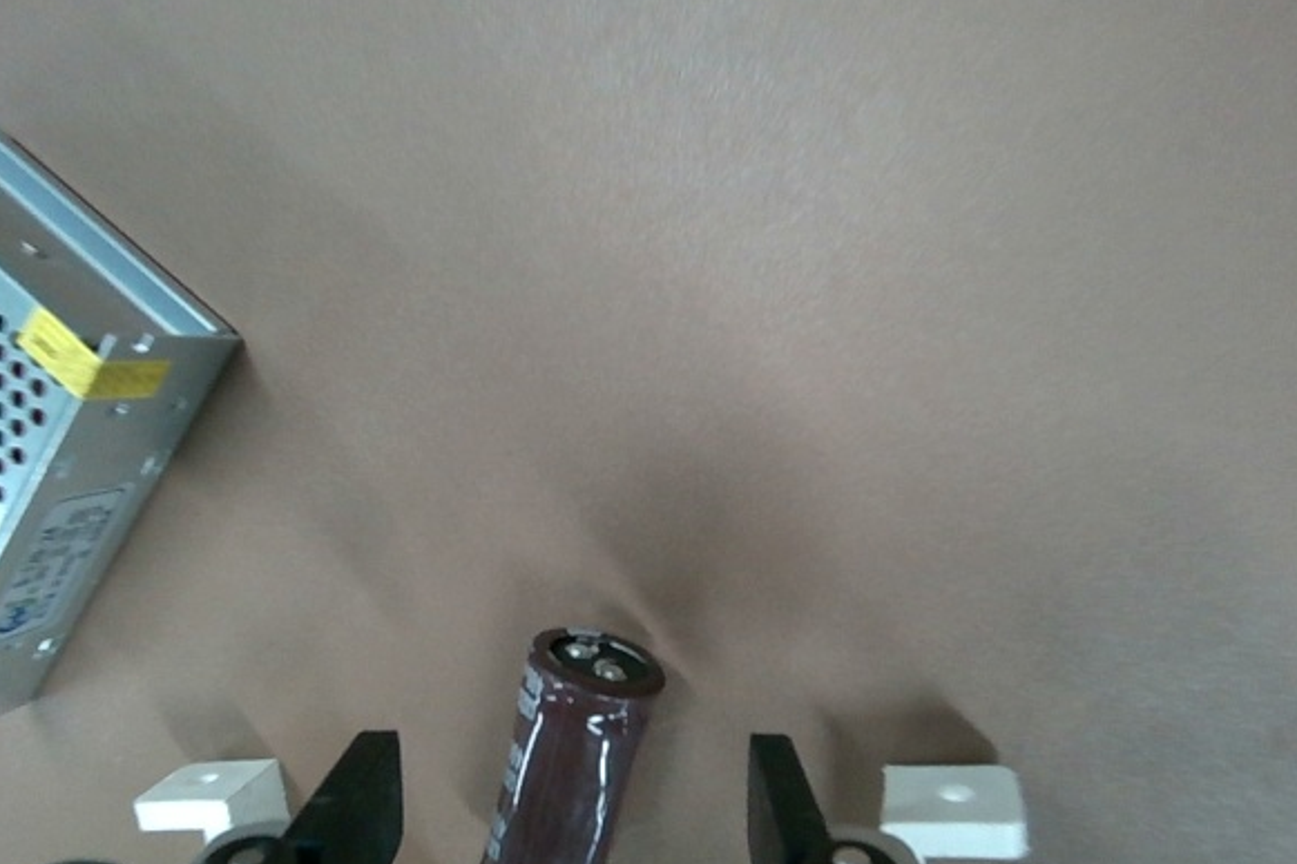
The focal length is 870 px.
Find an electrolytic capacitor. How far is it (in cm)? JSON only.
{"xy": [563, 786], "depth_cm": 16.6}
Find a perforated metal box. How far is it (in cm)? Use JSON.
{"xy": [18, 440], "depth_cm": 18.0}
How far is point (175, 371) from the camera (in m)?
0.194
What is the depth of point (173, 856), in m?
0.234
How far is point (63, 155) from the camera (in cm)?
21.1
